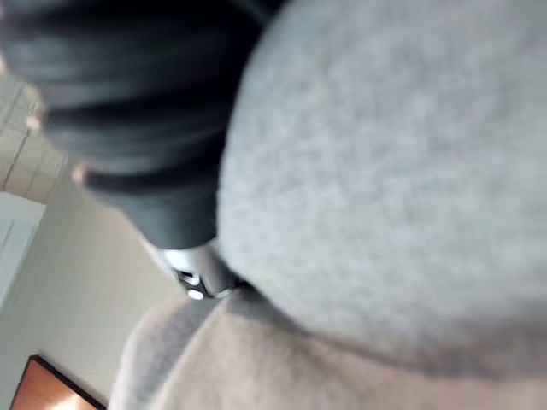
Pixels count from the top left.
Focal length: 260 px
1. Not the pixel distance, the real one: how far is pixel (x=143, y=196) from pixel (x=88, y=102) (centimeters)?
2.4
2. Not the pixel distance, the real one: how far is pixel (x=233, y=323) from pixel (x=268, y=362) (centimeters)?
1.8
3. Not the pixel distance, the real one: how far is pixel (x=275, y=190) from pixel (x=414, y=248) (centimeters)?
3.6
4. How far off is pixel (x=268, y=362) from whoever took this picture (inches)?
3.1
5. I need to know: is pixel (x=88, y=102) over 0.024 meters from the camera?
yes
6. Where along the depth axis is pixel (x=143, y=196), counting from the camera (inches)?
2.7
